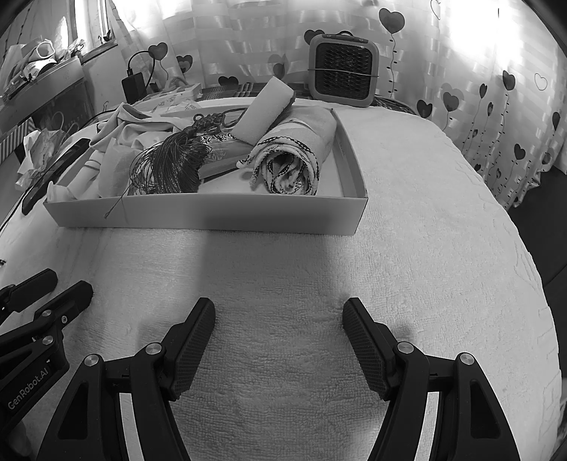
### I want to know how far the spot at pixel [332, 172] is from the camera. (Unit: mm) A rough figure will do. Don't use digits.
one hundred eighty millimetres

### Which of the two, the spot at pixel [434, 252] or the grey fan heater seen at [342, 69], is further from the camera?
the grey fan heater seen at [342, 69]

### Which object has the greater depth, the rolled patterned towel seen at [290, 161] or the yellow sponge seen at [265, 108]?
the yellow sponge

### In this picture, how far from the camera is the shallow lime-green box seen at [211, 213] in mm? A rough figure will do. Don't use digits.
one hundred twenty-eight millimetres

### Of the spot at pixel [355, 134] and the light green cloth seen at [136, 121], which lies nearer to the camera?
the light green cloth seen at [136, 121]

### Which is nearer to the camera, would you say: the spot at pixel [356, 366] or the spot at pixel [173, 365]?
the spot at pixel [173, 365]

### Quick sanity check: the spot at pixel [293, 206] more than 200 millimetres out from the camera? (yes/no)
no

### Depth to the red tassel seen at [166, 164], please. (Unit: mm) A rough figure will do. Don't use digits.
one hundred forty-two millimetres

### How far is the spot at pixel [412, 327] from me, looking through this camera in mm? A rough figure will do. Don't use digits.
one hundred two millimetres

